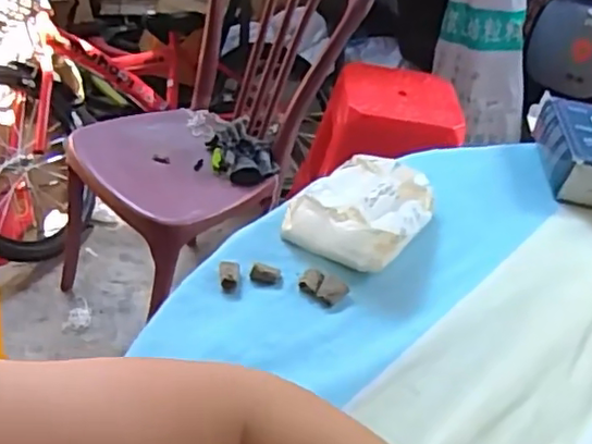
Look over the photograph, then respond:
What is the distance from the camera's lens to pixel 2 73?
5.641 feet

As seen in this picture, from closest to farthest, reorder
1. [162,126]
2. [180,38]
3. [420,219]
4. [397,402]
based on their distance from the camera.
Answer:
[397,402] → [420,219] → [162,126] → [180,38]

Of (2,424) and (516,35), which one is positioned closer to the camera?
(2,424)

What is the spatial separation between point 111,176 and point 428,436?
3.669 ft

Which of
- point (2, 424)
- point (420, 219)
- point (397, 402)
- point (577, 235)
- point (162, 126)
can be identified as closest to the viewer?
point (2, 424)

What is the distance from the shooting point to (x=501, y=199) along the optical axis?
732 mm

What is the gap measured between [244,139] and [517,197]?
0.785 metres

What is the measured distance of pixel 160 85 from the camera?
2.397 m

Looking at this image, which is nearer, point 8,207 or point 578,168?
point 578,168

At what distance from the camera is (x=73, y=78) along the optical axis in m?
2.070

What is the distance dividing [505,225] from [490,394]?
24.4 centimetres

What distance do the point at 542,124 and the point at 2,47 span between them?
1571mm

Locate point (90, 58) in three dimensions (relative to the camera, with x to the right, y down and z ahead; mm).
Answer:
(-620, -493, 1974)

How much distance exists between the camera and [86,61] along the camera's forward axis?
6.492ft

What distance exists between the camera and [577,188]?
72.6 cm

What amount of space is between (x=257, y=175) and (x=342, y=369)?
36.83 inches

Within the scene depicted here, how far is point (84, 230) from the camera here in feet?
6.040

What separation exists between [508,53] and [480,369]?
1952 millimetres

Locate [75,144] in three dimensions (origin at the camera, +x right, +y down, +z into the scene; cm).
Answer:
(-49.5, -17.5, 145.2)

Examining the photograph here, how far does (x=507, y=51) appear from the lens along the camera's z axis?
2259 millimetres

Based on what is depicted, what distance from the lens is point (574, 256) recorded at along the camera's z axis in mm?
669

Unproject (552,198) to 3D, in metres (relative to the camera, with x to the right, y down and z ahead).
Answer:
(0.268, -0.023, 0.743)

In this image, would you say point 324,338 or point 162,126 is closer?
point 324,338
